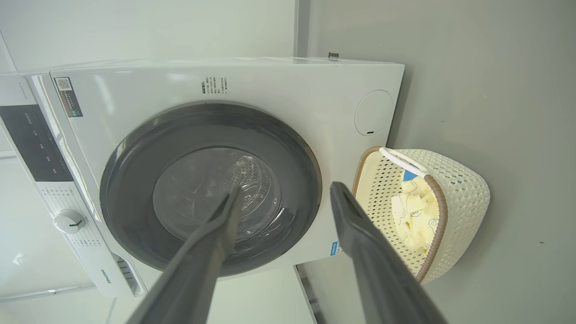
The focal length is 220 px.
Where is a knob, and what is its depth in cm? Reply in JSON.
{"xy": [69, 219], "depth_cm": 43.6}
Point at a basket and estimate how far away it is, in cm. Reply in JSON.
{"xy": [459, 187], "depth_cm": 34.9}
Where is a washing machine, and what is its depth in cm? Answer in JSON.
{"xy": [138, 134], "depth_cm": 37.5}
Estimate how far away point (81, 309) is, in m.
1.151
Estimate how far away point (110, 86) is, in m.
0.361
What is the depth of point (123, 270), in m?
0.535
